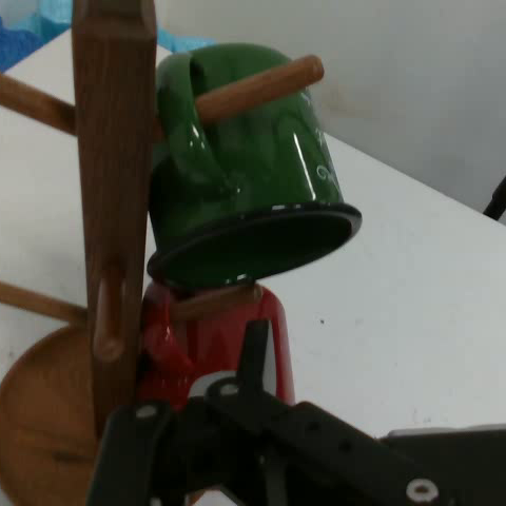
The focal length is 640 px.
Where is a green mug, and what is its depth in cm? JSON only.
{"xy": [247, 205], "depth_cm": 22.3}
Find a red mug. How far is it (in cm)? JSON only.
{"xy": [191, 353], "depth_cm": 32.5}
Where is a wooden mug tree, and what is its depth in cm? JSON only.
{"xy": [57, 395], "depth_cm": 40.7}
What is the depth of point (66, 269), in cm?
48.7
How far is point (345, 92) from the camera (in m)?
1.111
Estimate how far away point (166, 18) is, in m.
1.147
